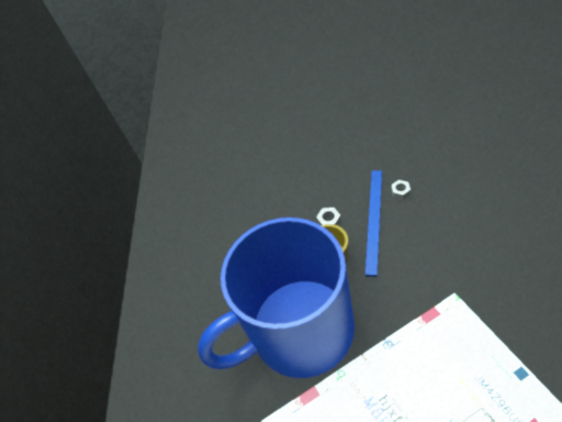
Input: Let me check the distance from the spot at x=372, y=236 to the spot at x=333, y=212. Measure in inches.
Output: 1.8
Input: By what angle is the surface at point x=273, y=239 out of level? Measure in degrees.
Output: 90
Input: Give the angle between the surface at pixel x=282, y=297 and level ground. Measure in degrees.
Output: 0
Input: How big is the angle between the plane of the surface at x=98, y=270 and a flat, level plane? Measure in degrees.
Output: 90
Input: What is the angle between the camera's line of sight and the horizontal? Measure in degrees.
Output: 51
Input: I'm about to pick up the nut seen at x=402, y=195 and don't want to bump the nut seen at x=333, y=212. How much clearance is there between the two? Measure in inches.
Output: 2.2
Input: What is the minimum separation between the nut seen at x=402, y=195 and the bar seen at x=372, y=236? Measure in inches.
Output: 0.4
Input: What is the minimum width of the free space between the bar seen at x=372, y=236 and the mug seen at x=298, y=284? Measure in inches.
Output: 1.1
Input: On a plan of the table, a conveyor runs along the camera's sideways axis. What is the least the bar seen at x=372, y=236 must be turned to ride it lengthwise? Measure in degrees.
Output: 81
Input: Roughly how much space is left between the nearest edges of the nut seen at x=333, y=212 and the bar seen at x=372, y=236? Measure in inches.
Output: 1.0
